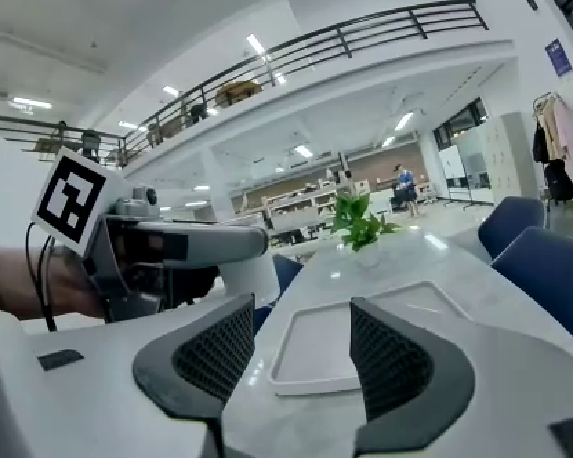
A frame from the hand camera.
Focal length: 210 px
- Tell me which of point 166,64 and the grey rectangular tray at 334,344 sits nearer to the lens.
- The grey rectangular tray at 334,344
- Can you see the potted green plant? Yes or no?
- Yes
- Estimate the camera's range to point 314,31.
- About 254 cm
